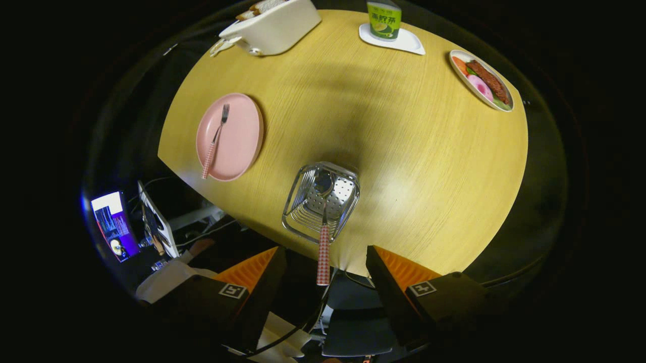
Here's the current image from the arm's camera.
Question: How far is the spoon at pixel [323, 237] from me, looking through this camera? Spell it out.
Answer: seventeen centimetres

Question: How far is the fork at pixel [216, 141] from me, looking through this camera? Spell it out.
Answer: thirty centimetres

Question: How far is the pink plate at pixel [237, 136] from me, looking through this camera? Spell it out.
Answer: twenty-nine centimetres

Question: How far is point [409, 82] from me, looking through this camera? Spell it out.
Answer: twenty-one centimetres

Question: How far is the round wooden desk at pixel [404, 151] from me, looking through this camera? Spell it out.
Answer: twenty-five centimetres

Question: How far is point [217, 210] from me, looking through this camera? Spell it out.
Answer: one hundred thirty-five centimetres

Question: Camera distance of point [374, 169]? Spell it out.
Answer: twenty-six centimetres

Question: Who's farther from the camera here, point [257, 114] or point [200, 228]?
Answer: point [200, 228]

